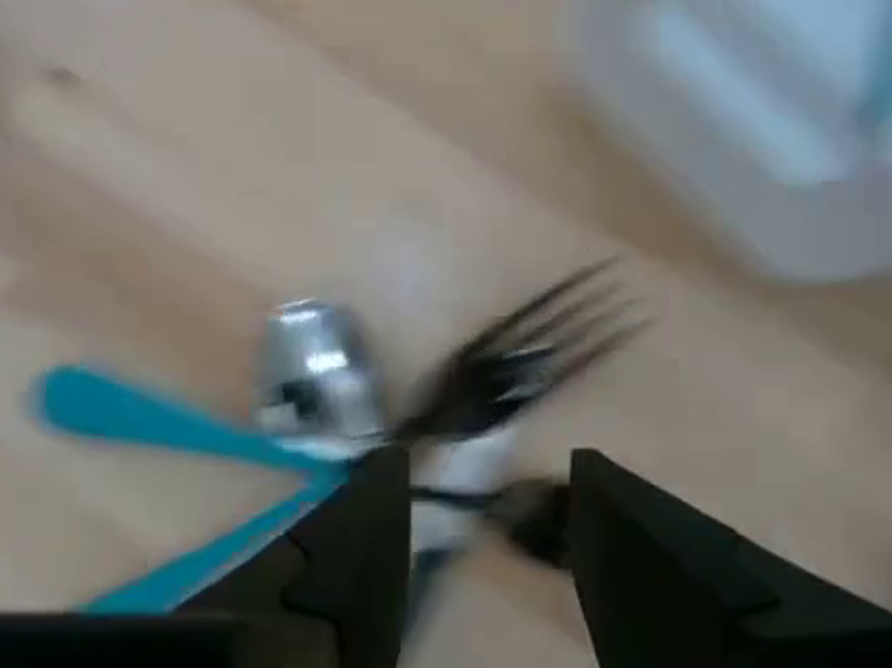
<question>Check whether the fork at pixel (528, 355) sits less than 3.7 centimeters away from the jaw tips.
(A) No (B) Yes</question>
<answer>(A)</answer>
